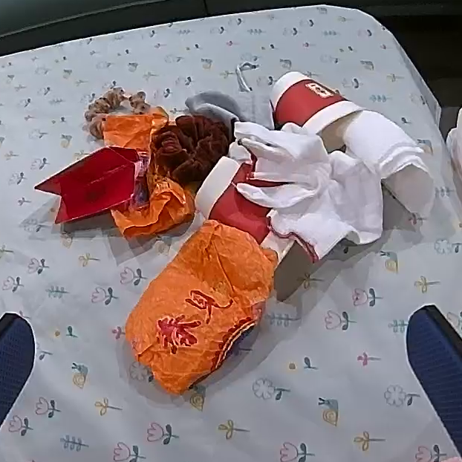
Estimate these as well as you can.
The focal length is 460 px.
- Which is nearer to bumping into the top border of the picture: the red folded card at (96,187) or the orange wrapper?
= the red folded card
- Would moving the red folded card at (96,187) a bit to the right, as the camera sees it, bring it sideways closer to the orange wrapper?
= yes
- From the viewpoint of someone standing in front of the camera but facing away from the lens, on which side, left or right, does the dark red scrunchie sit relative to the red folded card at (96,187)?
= right
